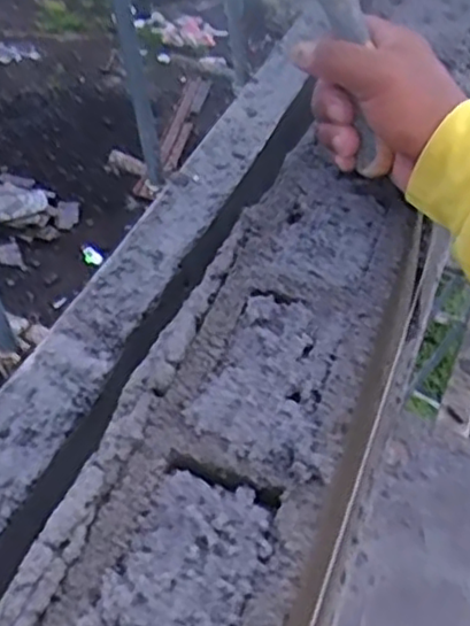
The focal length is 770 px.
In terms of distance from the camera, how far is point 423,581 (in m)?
1.467

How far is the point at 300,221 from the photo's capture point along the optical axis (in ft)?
1.632

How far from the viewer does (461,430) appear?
1686 mm

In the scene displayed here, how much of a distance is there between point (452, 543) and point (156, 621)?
4.262 ft

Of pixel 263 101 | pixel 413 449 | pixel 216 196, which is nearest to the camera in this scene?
pixel 216 196

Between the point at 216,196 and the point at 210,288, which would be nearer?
the point at 210,288

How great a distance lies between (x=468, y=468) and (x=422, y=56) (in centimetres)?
131.8

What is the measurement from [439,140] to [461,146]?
0.013 metres

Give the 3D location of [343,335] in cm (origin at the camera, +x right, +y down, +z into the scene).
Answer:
(6.0, 1.2, 43.0)

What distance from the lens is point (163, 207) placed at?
3.646 ft

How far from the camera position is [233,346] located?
0.430 m

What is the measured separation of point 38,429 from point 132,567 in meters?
0.529

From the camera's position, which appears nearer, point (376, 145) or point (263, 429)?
point (263, 429)

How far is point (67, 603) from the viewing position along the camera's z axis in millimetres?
341

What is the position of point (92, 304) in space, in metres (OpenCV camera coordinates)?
(-0.180, -0.012, 0.979)

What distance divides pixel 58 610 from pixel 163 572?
4.6 cm

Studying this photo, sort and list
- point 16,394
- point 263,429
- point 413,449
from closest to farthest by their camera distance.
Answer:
point 263,429, point 16,394, point 413,449

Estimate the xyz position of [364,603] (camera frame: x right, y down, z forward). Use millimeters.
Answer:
(230, 509, 1441)

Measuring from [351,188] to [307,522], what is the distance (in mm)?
232

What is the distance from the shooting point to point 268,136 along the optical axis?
4.025 ft

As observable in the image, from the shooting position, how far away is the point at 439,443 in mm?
1657

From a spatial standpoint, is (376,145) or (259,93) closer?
(376,145)

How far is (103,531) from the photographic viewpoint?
361 mm
